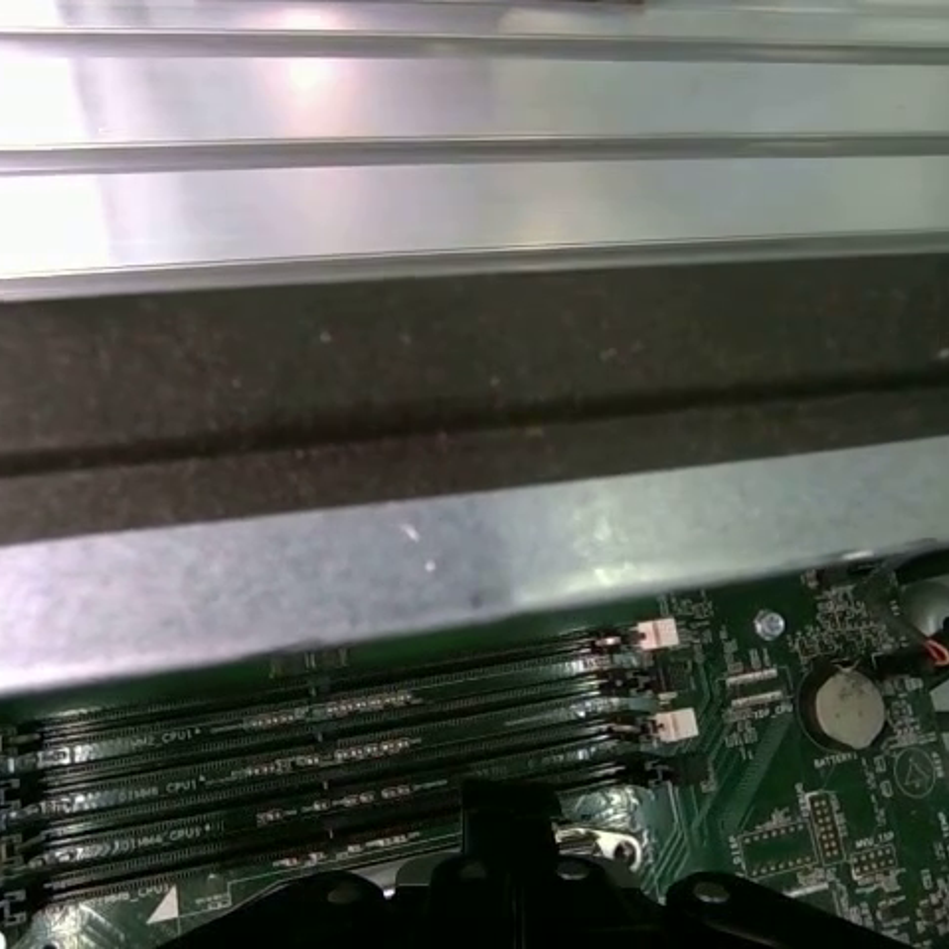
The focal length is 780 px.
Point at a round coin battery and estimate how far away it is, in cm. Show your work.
Location: (841, 702)
Edges: (799, 707), (884, 707)
Span in the image = 884 − 799 = 85 px
Actual span ≈ 2.2 cm
Depth = focal length × actual span / span in the image = 780 × 2.2 / 85 = 20.2 cm
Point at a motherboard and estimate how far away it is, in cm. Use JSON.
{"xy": [803, 833], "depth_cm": 19.5}
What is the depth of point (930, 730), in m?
0.21
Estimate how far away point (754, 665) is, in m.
0.20
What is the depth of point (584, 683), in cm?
18.9
